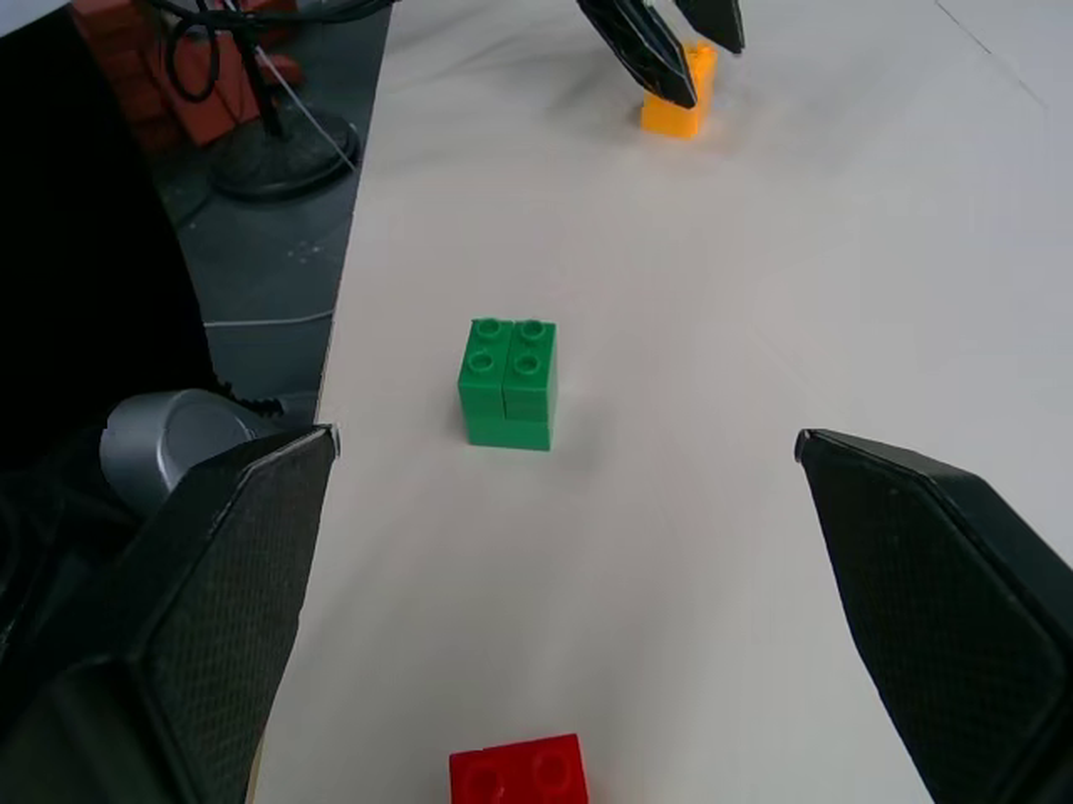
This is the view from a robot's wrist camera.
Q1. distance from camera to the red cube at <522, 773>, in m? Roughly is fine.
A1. 0.14 m.

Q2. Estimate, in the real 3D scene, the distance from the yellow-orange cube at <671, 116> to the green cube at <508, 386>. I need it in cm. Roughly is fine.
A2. 21 cm.

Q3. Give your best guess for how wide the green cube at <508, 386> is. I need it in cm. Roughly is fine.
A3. 3 cm.

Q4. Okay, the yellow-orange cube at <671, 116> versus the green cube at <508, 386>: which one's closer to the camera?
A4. The green cube.

